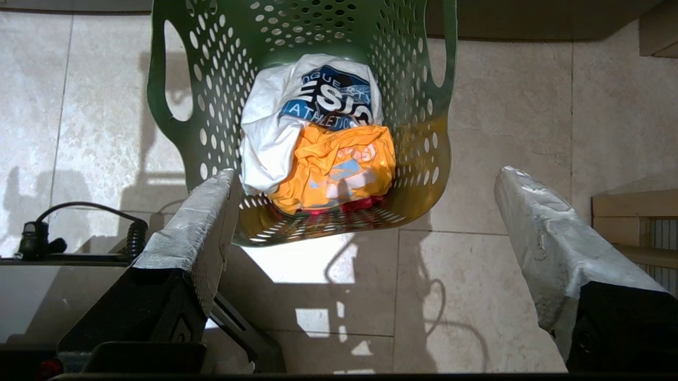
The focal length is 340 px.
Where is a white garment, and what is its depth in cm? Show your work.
Location: (319, 90)
Edges: (239, 148), (369, 67)
Size in pixels = √((369 − 239)² + (148 − 67)²) = 153 px
Actual size ≈ 23.6 cm
Depth = focal length × actual size ÷ size in pixels = 340 × 23.6 ÷ 153 = 52.4 cm
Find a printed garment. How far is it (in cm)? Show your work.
Location: (342, 172)
Edges: (324, 127), (336, 205)
Size in pixels = √((336 − 324)² + (205 − 127)²) = 79 px
Actual size ≈ 12.1 cm
Depth = focal length × actual size ÷ size in pixels = 340 × 12.1 ÷ 79 = 52.1 cm
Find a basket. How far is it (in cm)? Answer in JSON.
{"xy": [246, 36], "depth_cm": 55.0}
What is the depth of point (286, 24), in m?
0.584
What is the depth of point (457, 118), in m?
0.664
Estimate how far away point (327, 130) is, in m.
0.516
